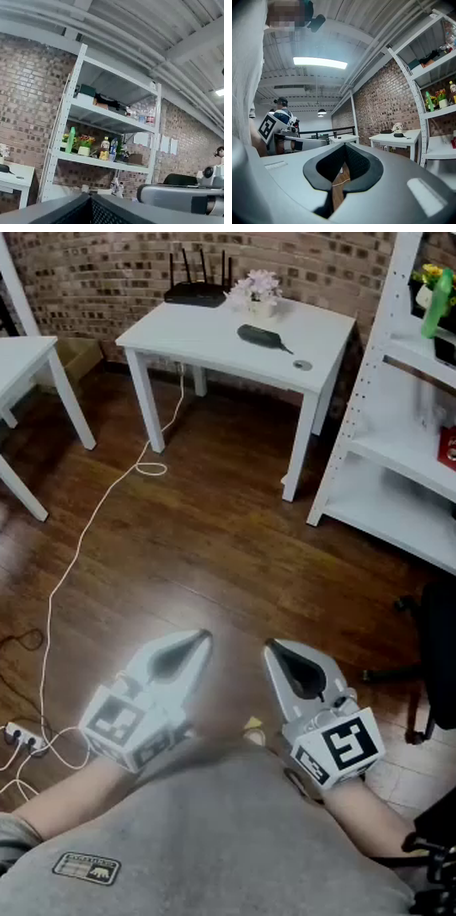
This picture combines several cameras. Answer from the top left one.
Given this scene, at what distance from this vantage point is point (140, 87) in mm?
1396

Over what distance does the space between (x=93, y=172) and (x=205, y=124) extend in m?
3.547

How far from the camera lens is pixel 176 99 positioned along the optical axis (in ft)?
9.291

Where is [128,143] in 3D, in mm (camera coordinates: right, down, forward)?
(254, 463, 1936)

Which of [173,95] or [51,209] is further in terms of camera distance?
[173,95]

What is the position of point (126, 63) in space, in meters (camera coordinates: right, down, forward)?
(0.271, -0.872, 2.303)

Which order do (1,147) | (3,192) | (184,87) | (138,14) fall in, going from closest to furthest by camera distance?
1. (1,147)
2. (3,192)
3. (138,14)
4. (184,87)

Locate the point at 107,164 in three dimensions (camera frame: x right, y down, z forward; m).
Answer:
(-0.027, 0.423, 0.995)

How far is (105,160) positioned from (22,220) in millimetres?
1001

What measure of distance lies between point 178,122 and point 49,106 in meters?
2.528

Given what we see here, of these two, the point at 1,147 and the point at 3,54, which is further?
the point at 3,54

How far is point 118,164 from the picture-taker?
1.050 metres

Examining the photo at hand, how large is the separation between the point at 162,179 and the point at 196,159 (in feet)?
4.506

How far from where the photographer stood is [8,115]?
118.9 centimetres

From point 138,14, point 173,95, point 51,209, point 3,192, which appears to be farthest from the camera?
point 173,95

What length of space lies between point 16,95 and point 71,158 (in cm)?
107.4

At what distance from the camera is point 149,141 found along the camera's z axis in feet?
7.098

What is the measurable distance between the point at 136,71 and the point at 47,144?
1.906 meters

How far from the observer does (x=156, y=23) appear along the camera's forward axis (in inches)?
71.32

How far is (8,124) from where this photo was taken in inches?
45.91

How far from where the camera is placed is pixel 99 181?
155.3cm

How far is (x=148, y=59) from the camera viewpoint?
199.7cm

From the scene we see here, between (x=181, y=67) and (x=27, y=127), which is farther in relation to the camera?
(x=181, y=67)
